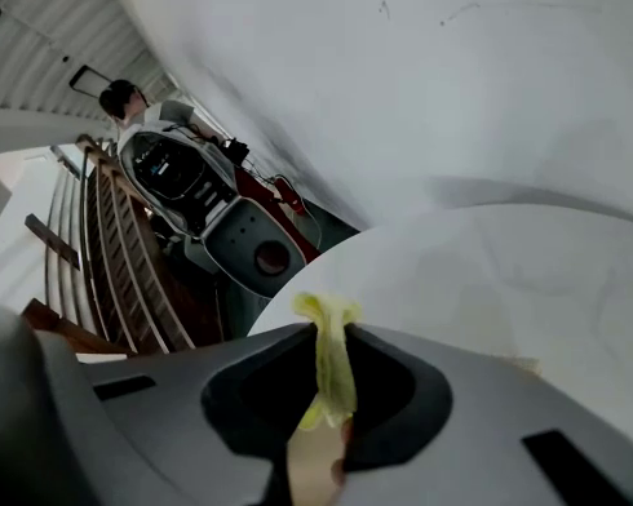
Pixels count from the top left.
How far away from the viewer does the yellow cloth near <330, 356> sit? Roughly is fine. Somewhere near 102 mm.
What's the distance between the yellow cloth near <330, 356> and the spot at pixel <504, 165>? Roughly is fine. approx 275 mm
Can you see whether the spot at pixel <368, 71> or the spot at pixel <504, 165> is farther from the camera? The spot at pixel <368, 71> lies farther out.
